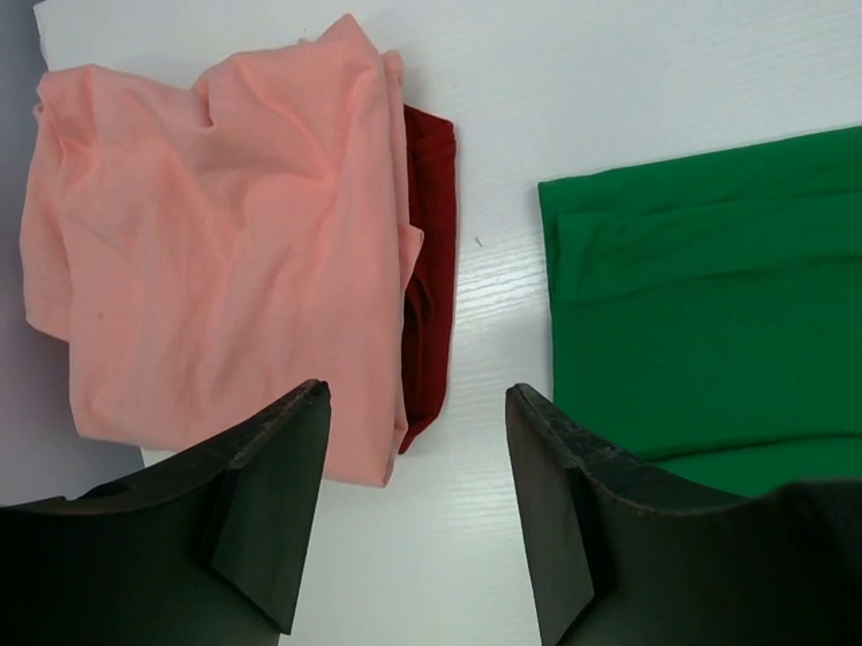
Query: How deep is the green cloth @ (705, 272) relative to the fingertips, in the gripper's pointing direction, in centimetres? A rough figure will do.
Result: roughly 12 cm
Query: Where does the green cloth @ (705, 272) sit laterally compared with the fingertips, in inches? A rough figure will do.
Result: right 6 in
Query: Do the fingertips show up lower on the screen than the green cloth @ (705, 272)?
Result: yep
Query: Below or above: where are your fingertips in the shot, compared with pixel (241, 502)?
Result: above
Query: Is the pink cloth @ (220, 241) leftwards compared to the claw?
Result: yep
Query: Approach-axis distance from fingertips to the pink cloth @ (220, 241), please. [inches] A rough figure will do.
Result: roughly 6 in
